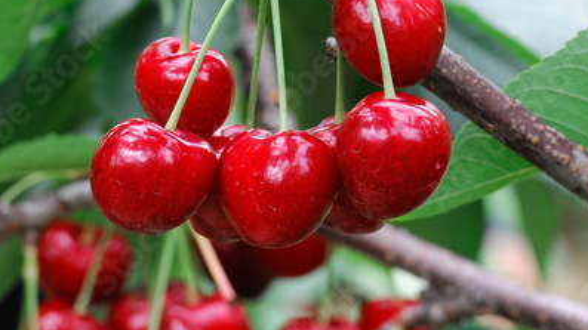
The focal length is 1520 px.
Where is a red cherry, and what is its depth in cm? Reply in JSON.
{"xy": [393, 154], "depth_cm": 26.7}
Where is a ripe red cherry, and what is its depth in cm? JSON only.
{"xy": [150, 176], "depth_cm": 27.8}
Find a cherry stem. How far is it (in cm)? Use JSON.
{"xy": [212, 36], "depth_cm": 27.6}
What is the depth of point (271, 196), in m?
0.273
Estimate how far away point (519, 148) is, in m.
0.299
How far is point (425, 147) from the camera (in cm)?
26.6
